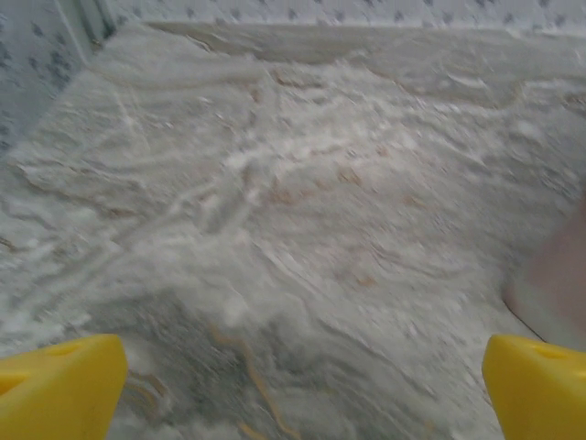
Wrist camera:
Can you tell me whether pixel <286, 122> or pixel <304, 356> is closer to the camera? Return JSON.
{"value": "pixel <304, 356>"}
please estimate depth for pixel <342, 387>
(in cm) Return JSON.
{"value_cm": 15.0}
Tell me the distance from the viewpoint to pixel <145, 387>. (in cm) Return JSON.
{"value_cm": 15.1}
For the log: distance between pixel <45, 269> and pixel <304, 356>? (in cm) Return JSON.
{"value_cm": 14.4}
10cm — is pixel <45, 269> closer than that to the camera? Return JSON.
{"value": false}
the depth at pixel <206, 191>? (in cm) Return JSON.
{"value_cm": 22.3}
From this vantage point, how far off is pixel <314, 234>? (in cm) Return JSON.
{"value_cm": 20.0}
